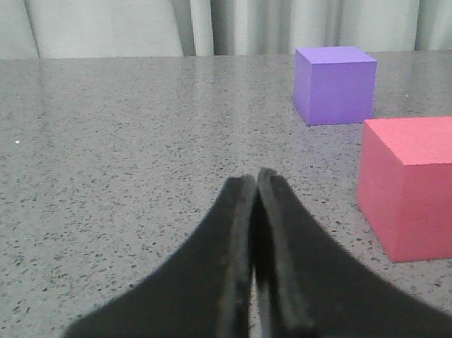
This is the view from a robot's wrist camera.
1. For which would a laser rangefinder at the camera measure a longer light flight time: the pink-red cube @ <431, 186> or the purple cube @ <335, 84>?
the purple cube
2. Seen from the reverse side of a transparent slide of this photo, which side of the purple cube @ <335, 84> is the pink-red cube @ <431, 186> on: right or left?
left
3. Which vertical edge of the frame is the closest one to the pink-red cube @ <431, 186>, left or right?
right
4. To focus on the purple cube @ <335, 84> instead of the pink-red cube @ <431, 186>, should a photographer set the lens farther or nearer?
farther
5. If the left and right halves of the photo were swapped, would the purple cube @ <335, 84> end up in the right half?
no
